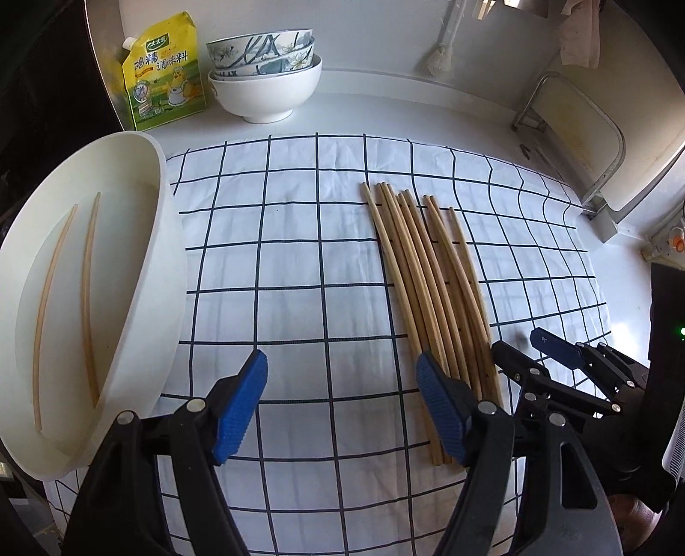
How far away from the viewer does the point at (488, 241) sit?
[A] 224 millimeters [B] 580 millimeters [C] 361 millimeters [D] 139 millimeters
A
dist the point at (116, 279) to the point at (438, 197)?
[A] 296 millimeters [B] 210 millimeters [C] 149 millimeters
A
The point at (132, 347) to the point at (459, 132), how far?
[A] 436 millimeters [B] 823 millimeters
A
